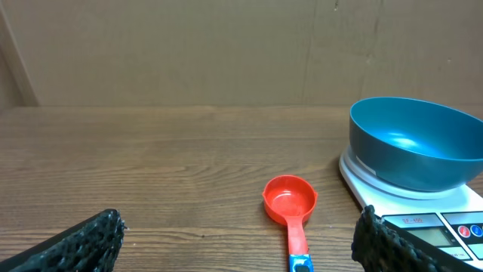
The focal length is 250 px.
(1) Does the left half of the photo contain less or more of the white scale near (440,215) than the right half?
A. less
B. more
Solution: A
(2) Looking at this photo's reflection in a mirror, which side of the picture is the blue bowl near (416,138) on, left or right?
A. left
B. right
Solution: A
